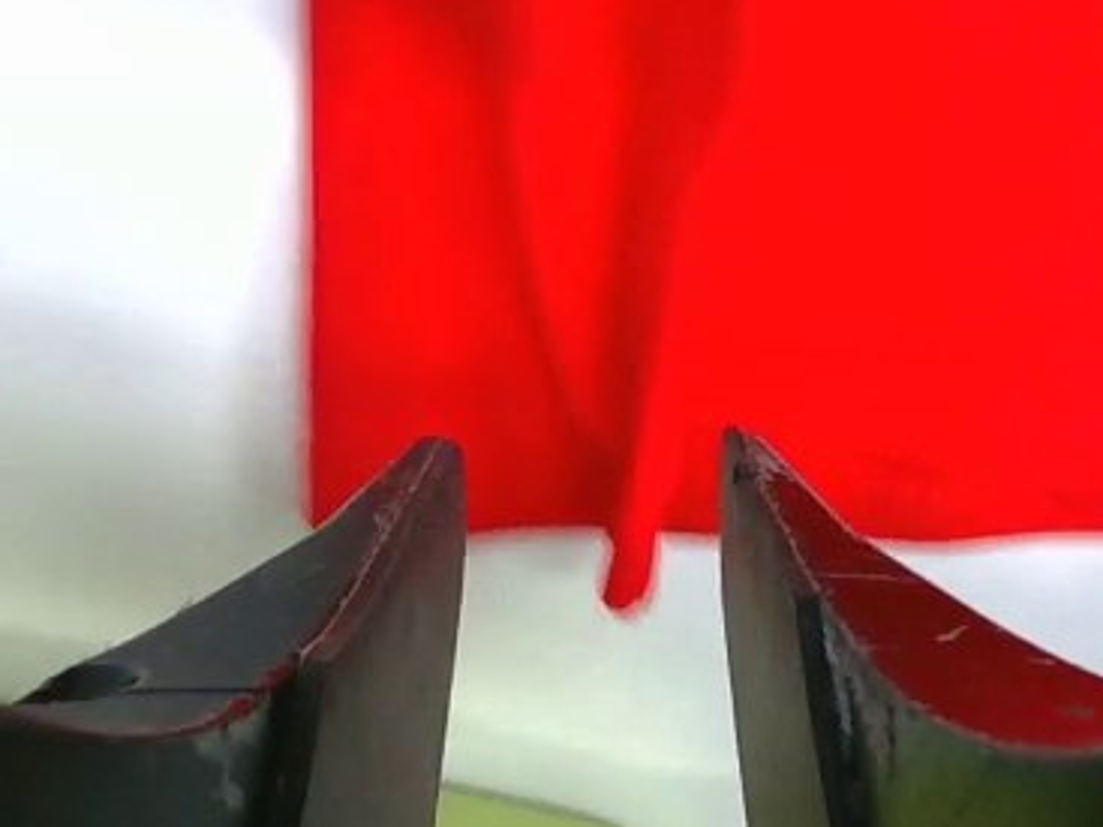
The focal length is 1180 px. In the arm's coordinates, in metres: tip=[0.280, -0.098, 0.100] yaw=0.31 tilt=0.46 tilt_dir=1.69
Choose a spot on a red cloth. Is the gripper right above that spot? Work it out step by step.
Red cloth: at (897, 31)
Spot straight below the gripper: (552, 243)
Offset right in the image ≈ 0.066 m
Offset up in the image ≈ 0.038 m
Image right, in the arm's axes = (cos(yaw), sin(yaw)) = (cos(0.31), sin(0.31)) = (0.952, 0.305)
Image up, in the arm's axes = (-sin(yaw), cos(yaw)) = (-0.305, 0.952)
Move = offset right × image right + offset up × image up = 0.066 × (0.952, 0.305) + 0.038 × (-0.305, 0.952) = (0.051, 0.056) m
Goal = tip + move = (0.280, -0.098) + (0.051, 0.056) = (0.331, -0.042) m
Distance to move = √(0.051² + 0.056²) = 0.076 m
Lined up (within 0.02 m)? 0.076 ≥ 0.02, so no
